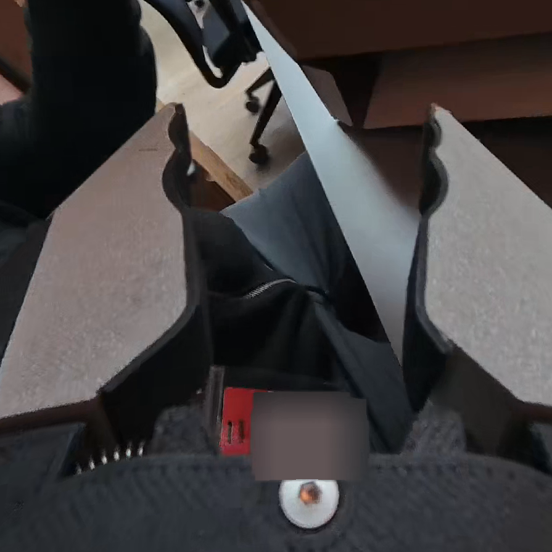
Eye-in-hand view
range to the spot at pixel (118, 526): 0.06 m
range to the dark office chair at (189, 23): 1.35 m
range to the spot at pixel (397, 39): 0.29 m
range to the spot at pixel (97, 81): 0.37 m
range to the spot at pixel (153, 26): 3.73 m
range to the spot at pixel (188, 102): 2.54 m
